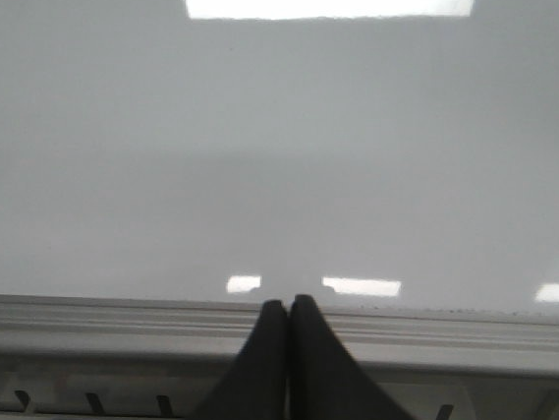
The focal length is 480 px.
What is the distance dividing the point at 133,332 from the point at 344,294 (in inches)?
3.01

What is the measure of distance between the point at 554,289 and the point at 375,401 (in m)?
0.149

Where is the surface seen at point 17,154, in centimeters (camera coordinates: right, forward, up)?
(-10.1, 19.0, 2.1)

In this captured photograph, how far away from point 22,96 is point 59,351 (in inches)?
3.88

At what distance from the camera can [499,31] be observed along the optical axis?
0.649ft

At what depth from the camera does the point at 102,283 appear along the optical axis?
0.180 meters

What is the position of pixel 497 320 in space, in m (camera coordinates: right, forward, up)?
(0.077, 0.170, -0.039)

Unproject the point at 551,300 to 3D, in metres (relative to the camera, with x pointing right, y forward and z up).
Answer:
(0.105, 0.186, -0.035)

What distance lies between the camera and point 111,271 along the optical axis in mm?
182

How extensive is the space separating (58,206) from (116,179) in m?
0.024

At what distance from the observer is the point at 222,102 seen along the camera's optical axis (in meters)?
0.197

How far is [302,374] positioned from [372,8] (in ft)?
0.530

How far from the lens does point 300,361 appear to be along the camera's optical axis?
86mm

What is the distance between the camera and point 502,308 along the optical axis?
0.182 meters

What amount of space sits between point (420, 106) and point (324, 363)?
14.3cm

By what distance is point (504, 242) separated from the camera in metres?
0.192

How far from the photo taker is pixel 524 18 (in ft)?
0.649

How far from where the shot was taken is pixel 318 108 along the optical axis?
7.78 inches
